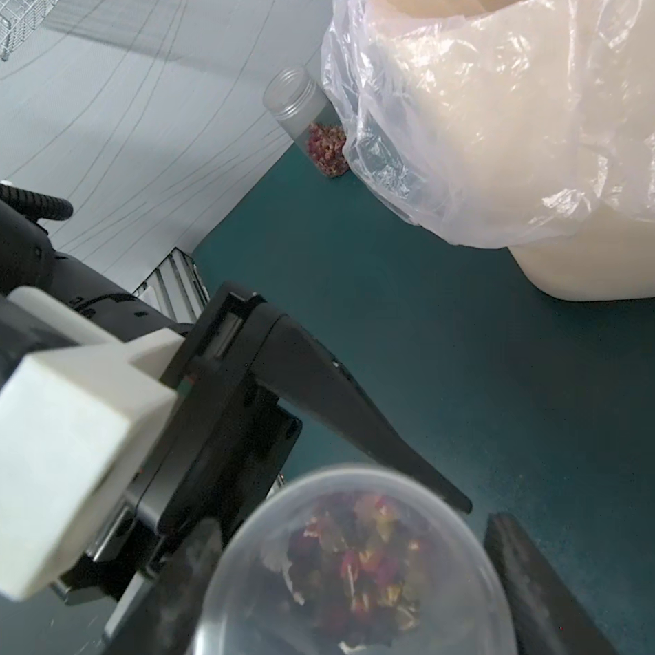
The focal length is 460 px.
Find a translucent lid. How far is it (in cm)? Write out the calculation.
Location: (353, 603)
Edge pixels: (210, 585), (499, 585)
Size in pixels = 499 - 210 = 289 px
Real size ≈ 5.0 cm
Depth = focal length * real size / size in pixels = 460 * 5.0 / 289 = 8.0 cm
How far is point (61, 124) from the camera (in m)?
0.589
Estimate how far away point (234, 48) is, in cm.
63.4
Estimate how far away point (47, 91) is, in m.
0.566
